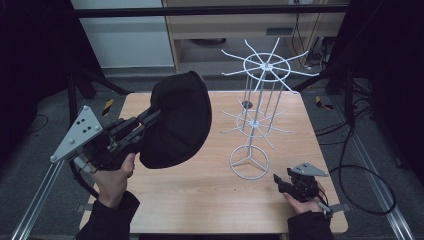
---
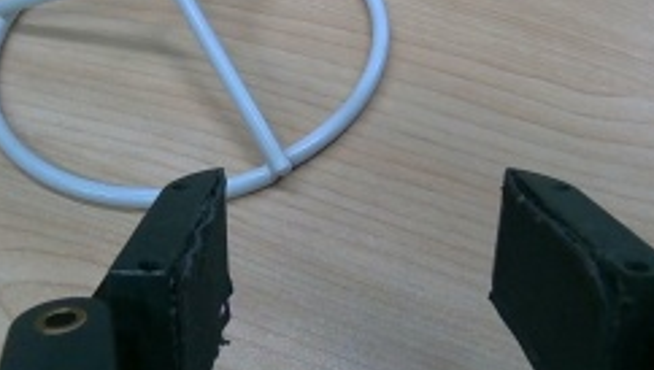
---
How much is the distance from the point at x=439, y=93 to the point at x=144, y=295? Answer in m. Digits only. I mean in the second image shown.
0.136
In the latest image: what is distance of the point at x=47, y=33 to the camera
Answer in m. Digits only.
0.201
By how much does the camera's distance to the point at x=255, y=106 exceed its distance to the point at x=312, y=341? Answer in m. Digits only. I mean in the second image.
0.025
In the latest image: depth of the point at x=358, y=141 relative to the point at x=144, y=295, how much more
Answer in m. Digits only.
0.106
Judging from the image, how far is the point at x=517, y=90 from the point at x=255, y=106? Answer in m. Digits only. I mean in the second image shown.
0.083
